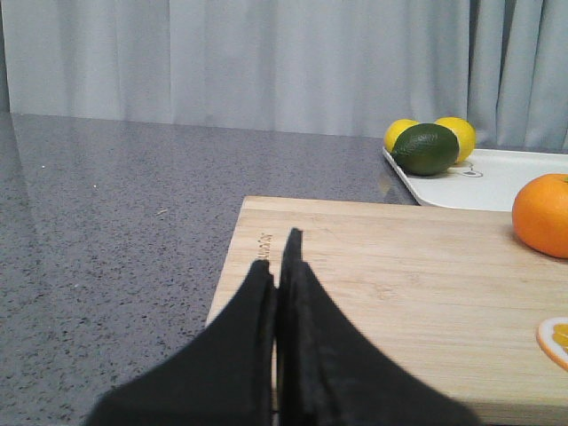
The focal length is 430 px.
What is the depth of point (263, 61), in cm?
74.0
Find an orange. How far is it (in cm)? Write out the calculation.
Pixel: (541, 203)
Edges: (540, 177), (540, 250)
Size in the image = 250 − 177 = 73 px
Physical size ≈ 5.9 cm
Depth = focal length × physical size ÷ size in the image = 430 × 5.9 ÷ 73 = 34.8 cm
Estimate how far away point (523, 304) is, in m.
0.272
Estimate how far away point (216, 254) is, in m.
0.342
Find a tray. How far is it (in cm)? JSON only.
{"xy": [485, 182], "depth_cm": 55.3}
